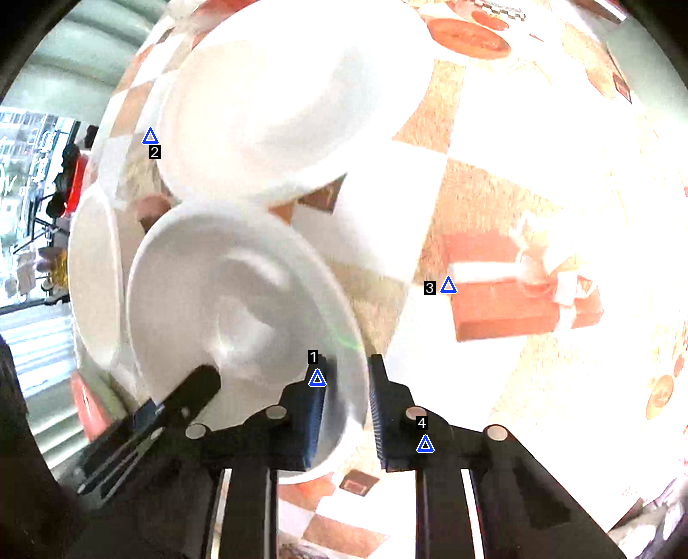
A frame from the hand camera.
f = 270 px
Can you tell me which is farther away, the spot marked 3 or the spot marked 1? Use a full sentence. Of the spot marked 3 and the spot marked 1, the one farther from the camera is the spot marked 3.
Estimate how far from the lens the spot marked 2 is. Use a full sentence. Relative to the camera, the spot marked 2 sits at a depth of 6.6 inches.
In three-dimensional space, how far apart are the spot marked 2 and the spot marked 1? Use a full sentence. A straight line from the spot marked 2 to the spot marked 1 would be 10.2 inches long.
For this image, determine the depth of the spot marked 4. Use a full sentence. From where the picture was taken, the spot marked 4 is about 2.5 inches away.
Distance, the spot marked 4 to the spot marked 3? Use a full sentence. A straight line from the spot marked 4 to the spot marked 3 would be 3.4 inches long.
